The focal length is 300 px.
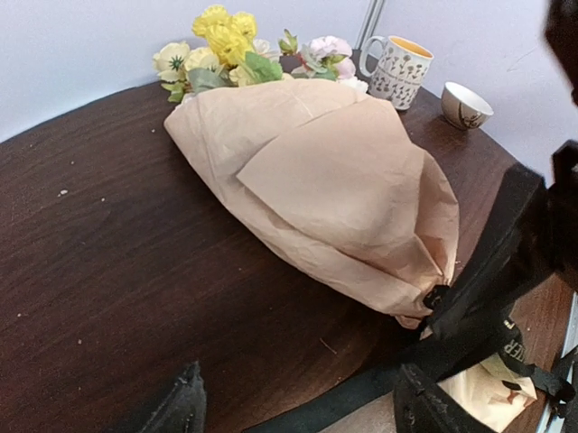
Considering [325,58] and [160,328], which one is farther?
[325,58]

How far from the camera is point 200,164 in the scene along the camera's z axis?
0.28 metres

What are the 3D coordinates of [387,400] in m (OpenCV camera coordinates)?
(0.074, 0.142, 0.211)

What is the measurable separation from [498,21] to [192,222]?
2.453 feet

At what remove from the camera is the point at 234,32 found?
325 mm

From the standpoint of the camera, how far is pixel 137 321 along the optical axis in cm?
21.1

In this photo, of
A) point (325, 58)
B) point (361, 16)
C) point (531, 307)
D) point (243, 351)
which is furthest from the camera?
point (361, 16)

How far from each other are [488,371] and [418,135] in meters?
0.41

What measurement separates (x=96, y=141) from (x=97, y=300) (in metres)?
0.22

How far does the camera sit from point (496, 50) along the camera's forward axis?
0.52 metres

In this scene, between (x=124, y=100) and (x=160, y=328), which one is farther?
(x=124, y=100)

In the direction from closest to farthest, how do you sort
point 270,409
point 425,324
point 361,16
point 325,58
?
point 270,409 → point 425,324 → point 325,58 → point 361,16

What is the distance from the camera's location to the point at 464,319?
11.1 centimetres

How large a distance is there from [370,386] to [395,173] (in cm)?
16.9

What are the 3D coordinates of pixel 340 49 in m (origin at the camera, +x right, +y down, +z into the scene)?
(0.059, -0.238, 0.359)

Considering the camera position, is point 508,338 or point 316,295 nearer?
point 508,338

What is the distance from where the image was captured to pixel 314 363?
222 millimetres

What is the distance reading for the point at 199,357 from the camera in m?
0.21

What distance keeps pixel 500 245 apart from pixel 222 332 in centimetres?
19.9

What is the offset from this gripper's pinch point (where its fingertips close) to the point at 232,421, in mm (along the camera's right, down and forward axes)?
(-46, 86, 89)

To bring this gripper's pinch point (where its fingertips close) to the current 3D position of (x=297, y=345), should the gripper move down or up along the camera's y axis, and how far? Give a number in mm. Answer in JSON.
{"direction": "down", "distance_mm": 42}

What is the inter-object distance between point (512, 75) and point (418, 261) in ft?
2.05

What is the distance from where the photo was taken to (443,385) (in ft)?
0.59

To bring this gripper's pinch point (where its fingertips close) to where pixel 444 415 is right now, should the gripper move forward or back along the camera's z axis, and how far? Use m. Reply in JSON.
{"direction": "back", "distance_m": 0.033}

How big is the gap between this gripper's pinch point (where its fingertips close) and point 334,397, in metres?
0.14

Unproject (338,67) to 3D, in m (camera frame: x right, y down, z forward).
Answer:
(0.059, -0.223, 0.384)

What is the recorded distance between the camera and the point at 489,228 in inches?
4.26
